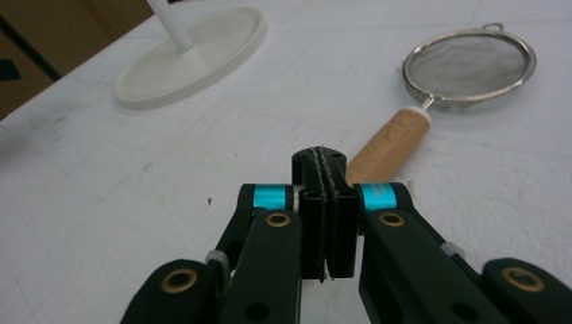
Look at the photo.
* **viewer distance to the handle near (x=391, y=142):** 14.7 centimeters
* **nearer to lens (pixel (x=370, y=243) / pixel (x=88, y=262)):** Pixel (x=370, y=243)
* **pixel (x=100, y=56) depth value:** 53.4 centimeters
